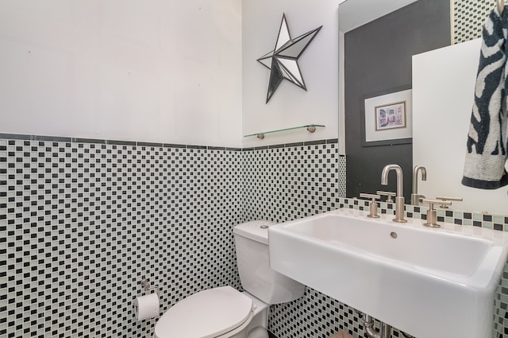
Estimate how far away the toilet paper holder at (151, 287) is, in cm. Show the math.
Edge pixels: (141, 287), (158, 287)
Actual span ≈ 9.6 cm
Span in the image = 158 - 141 = 17 px
Focal length ≈ 230 px
Depth = focal length × actual span / span in the image = 230 × 9.6 / 17 = 129.9 cm
